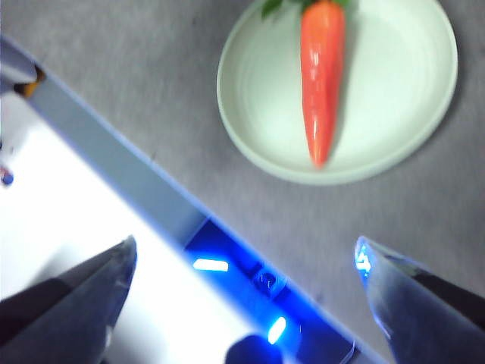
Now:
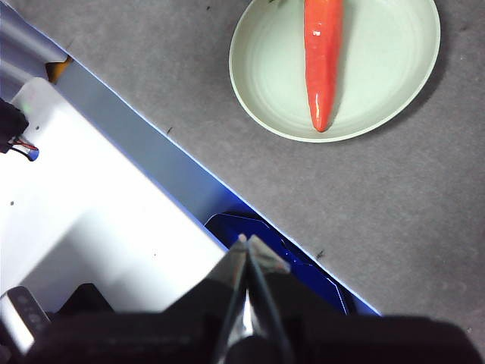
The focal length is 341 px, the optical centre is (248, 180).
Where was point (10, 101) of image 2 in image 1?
out of view
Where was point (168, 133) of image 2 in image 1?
[153, 158]
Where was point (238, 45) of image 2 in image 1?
[227, 65]
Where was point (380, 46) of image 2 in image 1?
[383, 69]
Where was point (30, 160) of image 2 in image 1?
[5, 184]
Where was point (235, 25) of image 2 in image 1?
[223, 41]
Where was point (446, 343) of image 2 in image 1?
on the gripper
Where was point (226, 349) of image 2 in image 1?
on the gripper
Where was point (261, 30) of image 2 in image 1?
[252, 48]
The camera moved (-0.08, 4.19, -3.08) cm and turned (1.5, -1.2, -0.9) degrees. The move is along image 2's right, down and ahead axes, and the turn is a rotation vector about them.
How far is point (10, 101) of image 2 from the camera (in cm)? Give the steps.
Same point in image 1: out of view, so can't triangulate
Depth ≈ 49.5 cm
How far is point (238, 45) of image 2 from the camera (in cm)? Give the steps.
Same point in image 1: (227, 65)
Lens distortion: small
Corrected for the turn = (227, 65) rotated by (-1.5, 1.2, 0.9) degrees = (236, 75)
Disparity in y = 75 − 45 = 30 px
Pixels from centre = 75 − 180 = -105 px
Depth = (focal length × move down − pixels from centre × move ahead) ÷ disparity = (341 × 4.19 − (-105) × (-3.08)) ÷ 30 = (1428.79 − 323.4) ÷ 30 = 1105.39 ÷ 30 = 36.8 cm
